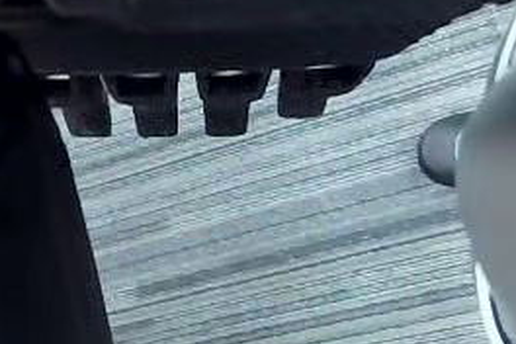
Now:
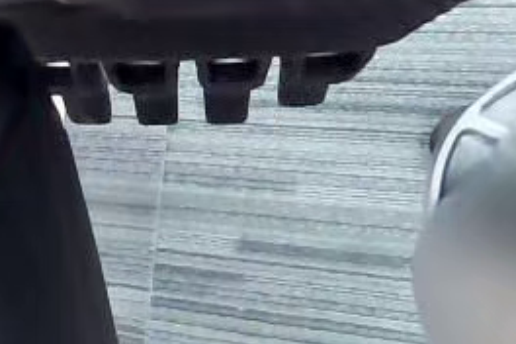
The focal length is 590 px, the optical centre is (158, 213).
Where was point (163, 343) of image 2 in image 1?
out of view
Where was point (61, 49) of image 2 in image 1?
on the gripper
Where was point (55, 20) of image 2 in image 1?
on the gripper
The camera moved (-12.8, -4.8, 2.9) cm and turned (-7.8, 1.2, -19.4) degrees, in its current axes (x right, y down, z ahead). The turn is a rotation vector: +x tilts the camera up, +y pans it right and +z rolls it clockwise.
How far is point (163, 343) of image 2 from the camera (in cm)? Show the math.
In image 1: out of view, so can't triangulate
Depth ≈ 63.0 cm
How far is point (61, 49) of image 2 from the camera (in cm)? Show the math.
In image 1: it moves with the camera, so can't triangulate
Depth ≈ 7.2 cm
